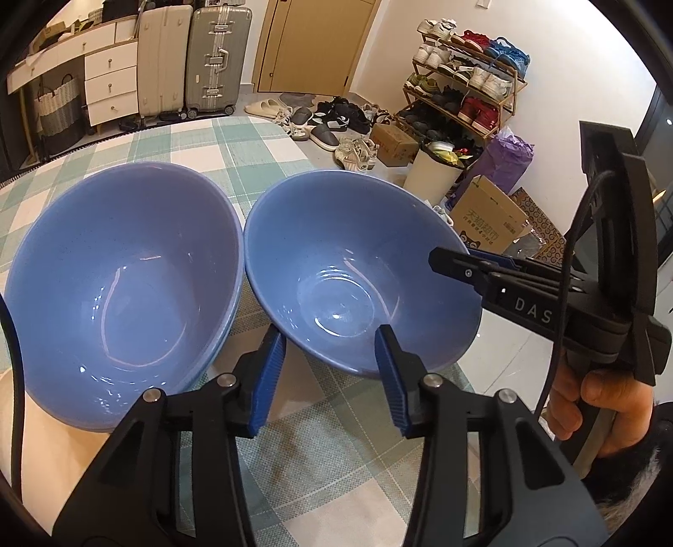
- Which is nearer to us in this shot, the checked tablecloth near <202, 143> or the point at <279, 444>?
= point at <279, 444>
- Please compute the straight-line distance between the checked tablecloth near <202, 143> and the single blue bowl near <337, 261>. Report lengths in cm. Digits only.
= 29.2
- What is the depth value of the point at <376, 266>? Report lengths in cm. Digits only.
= 23.0
